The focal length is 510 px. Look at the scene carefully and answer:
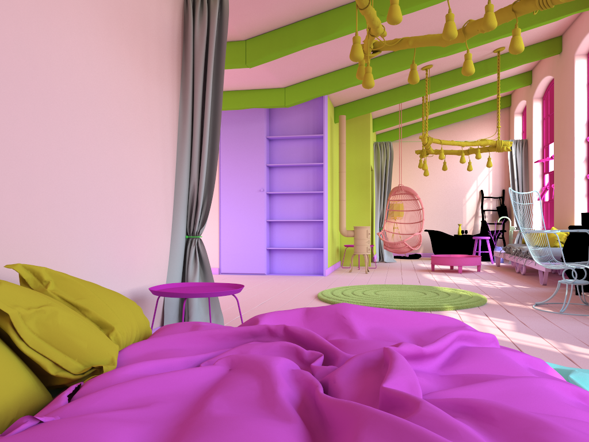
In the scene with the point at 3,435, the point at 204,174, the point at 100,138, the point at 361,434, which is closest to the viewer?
the point at 361,434

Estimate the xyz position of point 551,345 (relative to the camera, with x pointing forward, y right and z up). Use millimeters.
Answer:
(3573, 1799, -831)

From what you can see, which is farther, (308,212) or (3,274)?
(308,212)

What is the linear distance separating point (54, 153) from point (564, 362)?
10.4ft

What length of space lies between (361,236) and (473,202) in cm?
547

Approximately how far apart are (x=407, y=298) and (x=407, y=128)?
863 cm

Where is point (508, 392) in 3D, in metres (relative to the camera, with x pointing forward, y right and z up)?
(1.36, 0.57, -0.44)

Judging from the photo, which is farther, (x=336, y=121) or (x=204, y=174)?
(x=336, y=121)

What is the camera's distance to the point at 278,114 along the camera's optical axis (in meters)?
8.82

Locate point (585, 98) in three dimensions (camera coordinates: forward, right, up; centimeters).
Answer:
(820, 468, 207)

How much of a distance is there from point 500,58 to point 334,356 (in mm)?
8799

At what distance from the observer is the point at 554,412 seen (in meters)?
1.31

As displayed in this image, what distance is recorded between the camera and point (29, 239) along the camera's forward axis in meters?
2.40

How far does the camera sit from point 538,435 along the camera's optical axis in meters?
1.09

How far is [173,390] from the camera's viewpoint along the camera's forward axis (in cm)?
144

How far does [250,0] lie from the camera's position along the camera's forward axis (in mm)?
4928

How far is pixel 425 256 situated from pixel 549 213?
366 cm

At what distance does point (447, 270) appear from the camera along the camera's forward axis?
958cm

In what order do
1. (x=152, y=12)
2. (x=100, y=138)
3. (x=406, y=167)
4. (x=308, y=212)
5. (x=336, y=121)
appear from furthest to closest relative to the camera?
(x=406, y=167), (x=336, y=121), (x=308, y=212), (x=152, y=12), (x=100, y=138)

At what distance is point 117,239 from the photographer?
10.4 feet

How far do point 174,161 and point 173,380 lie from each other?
274 centimetres

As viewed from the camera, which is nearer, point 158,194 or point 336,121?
point 158,194

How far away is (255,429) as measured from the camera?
3.54 ft
